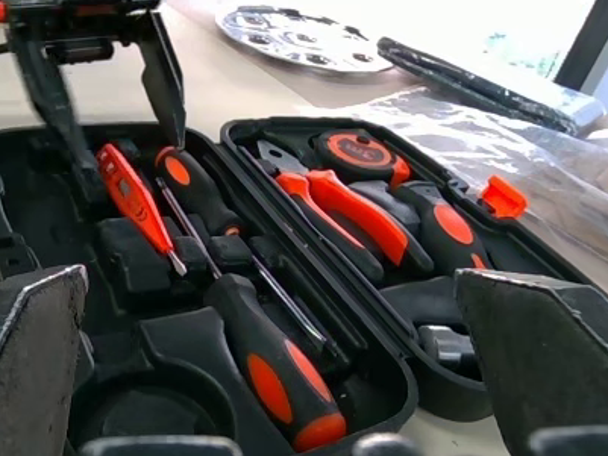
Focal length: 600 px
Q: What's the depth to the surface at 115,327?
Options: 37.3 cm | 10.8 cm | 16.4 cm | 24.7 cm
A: 24.7 cm
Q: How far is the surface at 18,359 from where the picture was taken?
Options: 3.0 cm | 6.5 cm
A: 6.5 cm
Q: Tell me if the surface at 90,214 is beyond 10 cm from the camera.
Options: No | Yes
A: Yes
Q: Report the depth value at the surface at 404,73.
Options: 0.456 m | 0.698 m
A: 0.698 m
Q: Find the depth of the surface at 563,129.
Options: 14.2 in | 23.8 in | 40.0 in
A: 23.8 in
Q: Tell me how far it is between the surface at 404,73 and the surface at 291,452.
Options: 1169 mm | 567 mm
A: 567 mm
